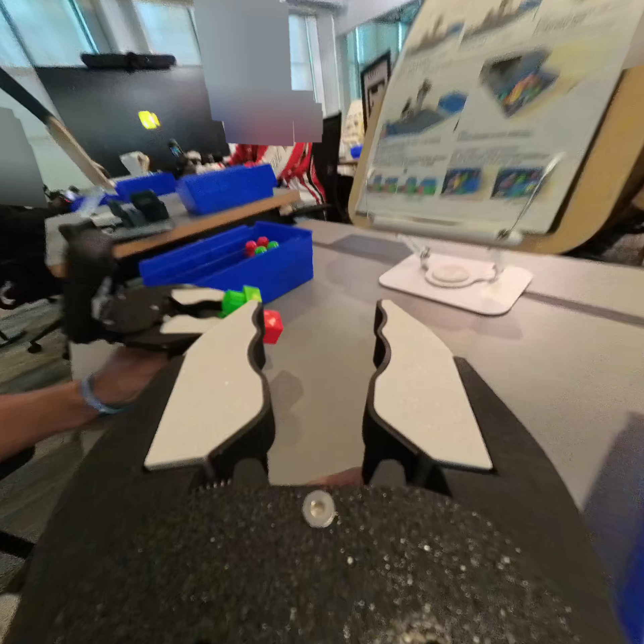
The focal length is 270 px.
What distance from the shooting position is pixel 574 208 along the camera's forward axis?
285 mm

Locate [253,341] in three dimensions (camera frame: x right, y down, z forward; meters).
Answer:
(-0.025, 0.007, 0.097)

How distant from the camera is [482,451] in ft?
0.207

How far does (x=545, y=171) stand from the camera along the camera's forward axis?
0.983 feet

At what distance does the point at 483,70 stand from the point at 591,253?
1808 mm

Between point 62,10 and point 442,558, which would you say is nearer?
point 442,558

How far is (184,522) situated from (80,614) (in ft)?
0.049

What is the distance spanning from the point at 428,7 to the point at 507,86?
21.4 cm

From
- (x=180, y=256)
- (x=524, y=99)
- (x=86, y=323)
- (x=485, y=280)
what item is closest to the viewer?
(x=86, y=323)

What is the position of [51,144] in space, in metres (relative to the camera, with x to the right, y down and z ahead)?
(-3.307, -2.174, 3.307)

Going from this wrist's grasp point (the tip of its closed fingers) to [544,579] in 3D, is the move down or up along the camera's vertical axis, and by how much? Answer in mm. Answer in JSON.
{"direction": "down", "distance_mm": 50}

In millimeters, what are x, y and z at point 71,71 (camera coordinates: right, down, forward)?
(-2439, -2446, 2636)

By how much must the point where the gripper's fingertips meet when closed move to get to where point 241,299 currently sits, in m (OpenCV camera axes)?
(-0.089, -0.015, 0.157)

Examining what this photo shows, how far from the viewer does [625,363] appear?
29.9 centimetres

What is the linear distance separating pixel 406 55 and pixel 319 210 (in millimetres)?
991

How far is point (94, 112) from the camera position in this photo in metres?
2.833

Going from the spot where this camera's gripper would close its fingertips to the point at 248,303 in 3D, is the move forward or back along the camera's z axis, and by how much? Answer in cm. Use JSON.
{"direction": "back", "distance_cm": 2.3}

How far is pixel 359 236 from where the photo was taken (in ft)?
2.537

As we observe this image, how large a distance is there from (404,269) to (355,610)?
0.563 m

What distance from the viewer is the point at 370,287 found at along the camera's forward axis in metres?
0.522

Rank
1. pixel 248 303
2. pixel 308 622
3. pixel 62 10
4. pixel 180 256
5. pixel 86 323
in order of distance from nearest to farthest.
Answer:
1. pixel 308 622
2. pixel 248 303
3. pixel 86 323
4. pixel 180 256
5. pixel 62 10

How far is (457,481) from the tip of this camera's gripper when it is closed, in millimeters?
101

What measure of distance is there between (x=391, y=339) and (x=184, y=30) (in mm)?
5867

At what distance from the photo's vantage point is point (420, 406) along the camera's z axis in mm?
74

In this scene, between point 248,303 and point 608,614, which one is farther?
point 248,303

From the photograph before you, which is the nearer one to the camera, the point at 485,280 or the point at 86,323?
the point at 86,323

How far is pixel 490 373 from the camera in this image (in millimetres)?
316
